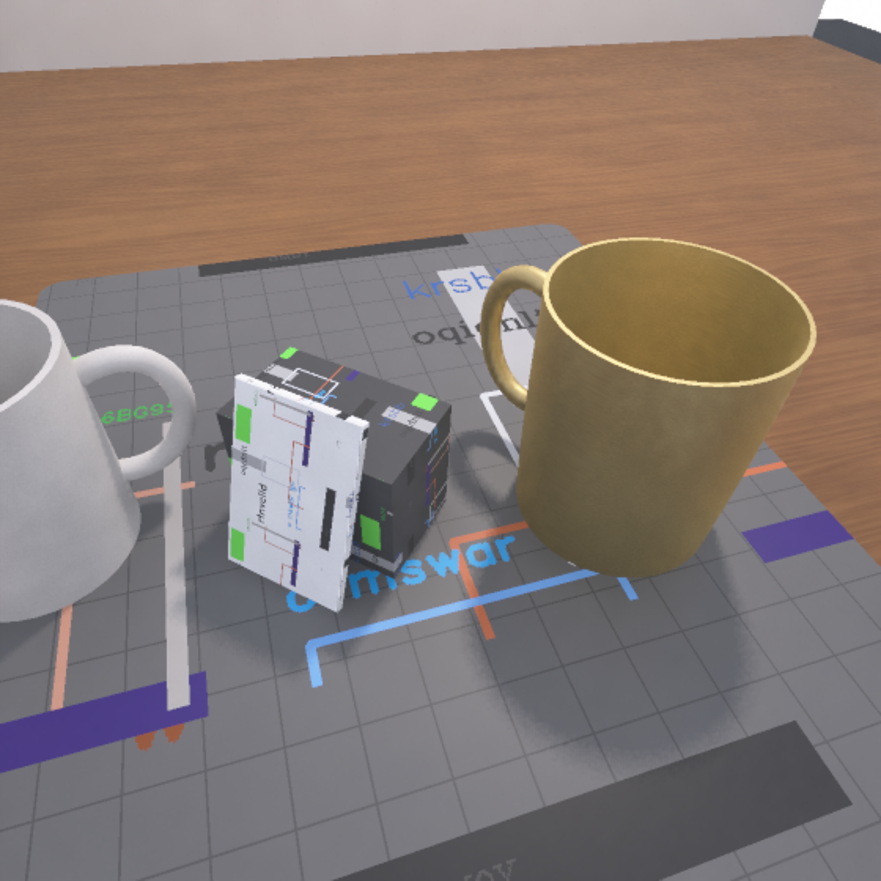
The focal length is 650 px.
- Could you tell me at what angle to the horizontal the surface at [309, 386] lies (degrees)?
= 0
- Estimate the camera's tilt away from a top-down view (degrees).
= 45
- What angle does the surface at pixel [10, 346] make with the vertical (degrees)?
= 0
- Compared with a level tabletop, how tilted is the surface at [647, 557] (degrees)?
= 87
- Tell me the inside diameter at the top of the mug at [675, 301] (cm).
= 9.0
